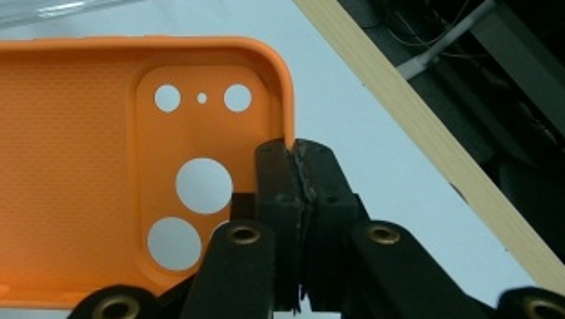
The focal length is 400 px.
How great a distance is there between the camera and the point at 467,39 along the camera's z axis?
5.365 ft

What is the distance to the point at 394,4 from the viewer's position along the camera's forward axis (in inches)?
67.51

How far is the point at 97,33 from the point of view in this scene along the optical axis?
28.0cm

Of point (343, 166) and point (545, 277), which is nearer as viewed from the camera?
point (343, 166)

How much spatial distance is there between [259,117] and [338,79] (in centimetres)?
29.7

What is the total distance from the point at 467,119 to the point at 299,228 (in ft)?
5.894

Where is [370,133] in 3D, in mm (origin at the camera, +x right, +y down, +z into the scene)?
(80, -24, 367)

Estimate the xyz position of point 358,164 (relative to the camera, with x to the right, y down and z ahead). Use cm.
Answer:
(6.3, 0.4, 34.1)

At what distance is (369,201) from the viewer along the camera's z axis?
32.8 cm

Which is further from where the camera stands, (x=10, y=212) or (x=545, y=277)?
(x=545, y=277)

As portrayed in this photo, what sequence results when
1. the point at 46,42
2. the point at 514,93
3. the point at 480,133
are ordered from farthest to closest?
1. the point at 514,93
2. the point at 480,133
3. the point at 46,42

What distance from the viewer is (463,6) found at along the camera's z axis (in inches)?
65.04

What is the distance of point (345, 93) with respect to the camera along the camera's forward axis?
1.235 ft

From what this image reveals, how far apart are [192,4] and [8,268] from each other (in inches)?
11.12

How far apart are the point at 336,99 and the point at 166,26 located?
0.161 m

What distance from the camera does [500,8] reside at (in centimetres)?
142.7

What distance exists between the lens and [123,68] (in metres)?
0.092

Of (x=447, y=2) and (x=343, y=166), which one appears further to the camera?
(x=447, y=2)

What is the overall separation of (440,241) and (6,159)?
328 mm

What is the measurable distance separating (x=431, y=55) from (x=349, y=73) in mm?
1369

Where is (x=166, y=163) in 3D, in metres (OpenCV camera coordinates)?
(-0.029, 0.001, 0.098)

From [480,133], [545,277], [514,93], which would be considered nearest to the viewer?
[545,277]

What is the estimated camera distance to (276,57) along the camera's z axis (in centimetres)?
8.8
